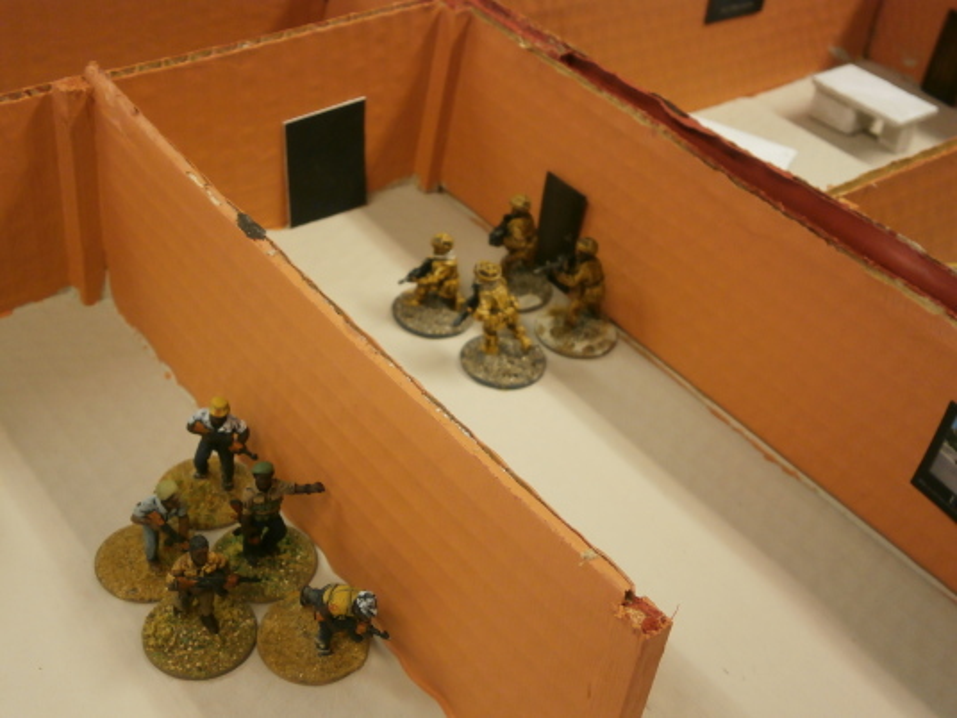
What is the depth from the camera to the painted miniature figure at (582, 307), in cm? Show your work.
Edge pixels: (580, 237), (605, 355)
Physical size across the view: about 3.5 cm
Size in pixels = sqrt((605 - 580)^2 + (355 - 237)^2) = 121 px
Focal length: about 1300 px
Depth = focal length * physical size / size in pixels = 1300 * 3.5 / 121 = 37.6 cm
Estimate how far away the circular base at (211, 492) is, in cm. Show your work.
Edge pixels: (163, 476), (250, 476)
Physical size across the view: about 2.2 cm
Size in pixels = 250 - 163 = 87 px
Depth = focal length * physical size / size in pixels = 1300 * 2.2 / 87 = 32.9 cm
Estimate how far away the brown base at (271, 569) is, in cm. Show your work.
Edge pixels: (214, 550), (317, 550)
Physical size across the view: about 2.4 cm
Size in pixels = 317 - 214 = 103 px
Depth = focal length * physical size / size in pixels = 1300 * 2.4 / 103 = 30.3 cm
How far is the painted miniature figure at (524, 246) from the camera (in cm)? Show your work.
Edge pixels: (510, 200), (538, 309)
Physical size across the view: about 3.5 cm
Size in pixels = sqrt((538 - 510)^2 + (309 - 200)^2) = 113 px
Depth = focal length * physical size / size in pixels = 1300 * 3.5 / 113 = 40.3 cm
